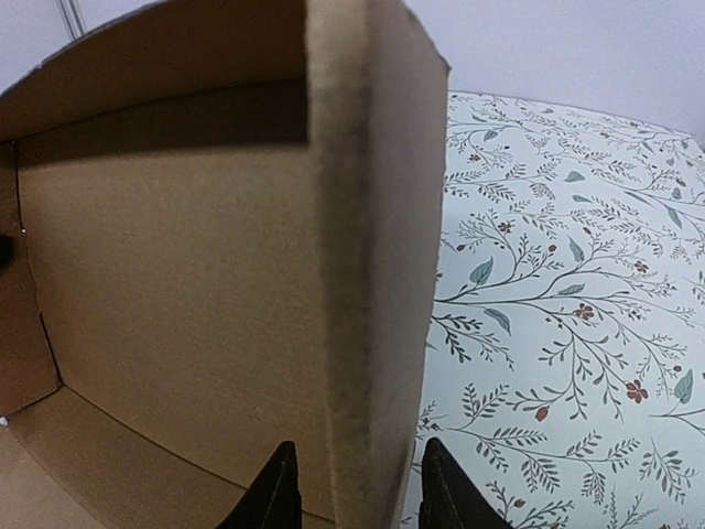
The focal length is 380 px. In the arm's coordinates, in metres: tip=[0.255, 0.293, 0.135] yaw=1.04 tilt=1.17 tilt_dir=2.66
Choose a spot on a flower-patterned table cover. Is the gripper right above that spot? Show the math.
Flower-patterned table cover: at (564, 385)
Going straight down, the gripper lands at: (382, 500)
Gap right in the picture ≈ 0.129 m
Gap up in the picture ≈ 0.061 m
Picture right, in the arm's axes = (cos(yaw), sin(yaw)) = (cos(1.04), sin(1.04)) = (0.506, 0.862)
Picture up, in the arm's axes = (-sin(yaw), cos(yaw)) = (-0.862, 0.506)
Move = gap right × picture right + gap up × picture up = 0.129 × (0.506, 0.862) + 0.061 × (-0.862, 0.506) = (0.013, 0.142) m
Goal = tip + move = (0.255, 0.293) + (0.013, 0.142) = (0.268, 0.435) m
Length of the move = √(0.013² + 0.142²) = 0.143 m
Lined up (within 0.02 m)? 0.143 ≥ 0.02, so no
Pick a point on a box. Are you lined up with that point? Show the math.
Box: at (221, 168)
Going straight down, the gripper lands at: (382, 500)
Gap right in the picture ≈ -0.039 m
Gap up in the picture ≈ 0.080 m
Picture right, in the arm's axes = (cos(yaw), sin(yaw)) = (cos(1.04), sin(1.04)) = (0.506, 0.862)
Picture up, in the arm's axes = (-sin(yaw), cos(yaw)) = (-0.862, 0.506)
Move = gap right × picture right + gap up × picture up = -0.039 × (0.506, 0.862) + 0.080 × (-0.862, 0.506) = (-0.089, 0.007) m
Goal = tip + move = (0.255, 0.293) + (-0.089, 0.007) = (0.166, 0.300) m
Length of the move = √((-0.089)² + 0.007²) = 0.089 m
Lined up (within 0.02 m)? 0.089 ≥ 0.02, so no
